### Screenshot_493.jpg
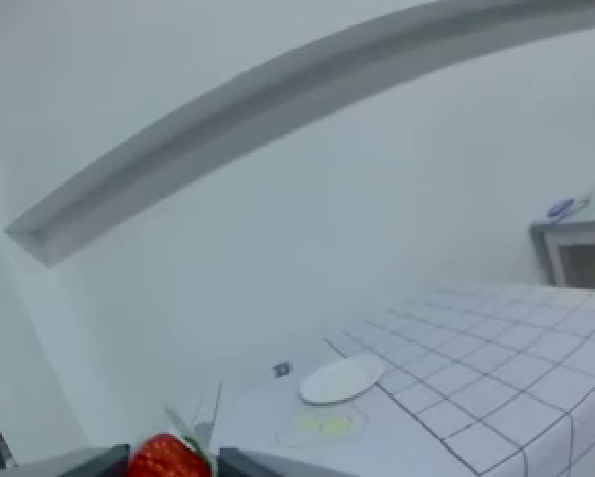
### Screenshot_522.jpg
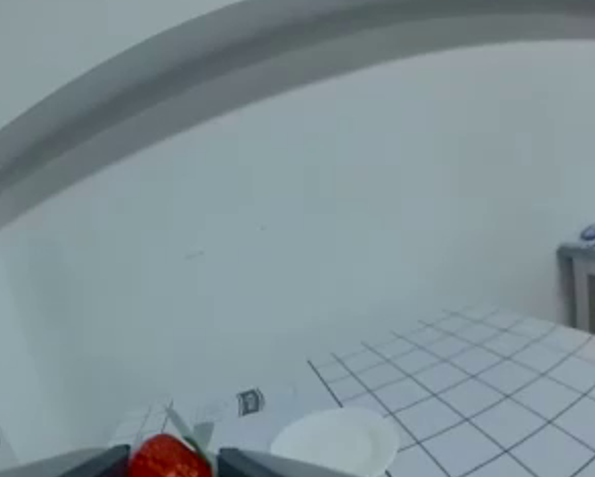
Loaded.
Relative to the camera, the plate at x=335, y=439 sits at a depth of 14 in.
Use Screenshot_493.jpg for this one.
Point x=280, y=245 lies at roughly 34 in from the camera.
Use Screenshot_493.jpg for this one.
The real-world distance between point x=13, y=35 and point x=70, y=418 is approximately 50 in.
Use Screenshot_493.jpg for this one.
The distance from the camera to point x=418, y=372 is 19 in.
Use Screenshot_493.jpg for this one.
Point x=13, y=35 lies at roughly 26 in from the camera.
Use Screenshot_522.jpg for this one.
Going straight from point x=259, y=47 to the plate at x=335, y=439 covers 30 in.
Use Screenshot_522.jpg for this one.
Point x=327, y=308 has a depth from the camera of 28 in.
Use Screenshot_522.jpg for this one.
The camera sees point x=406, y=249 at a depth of 29 in.
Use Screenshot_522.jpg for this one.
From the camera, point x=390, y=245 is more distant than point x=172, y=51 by 6 in.
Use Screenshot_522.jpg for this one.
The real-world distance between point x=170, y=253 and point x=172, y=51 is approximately 17 in.
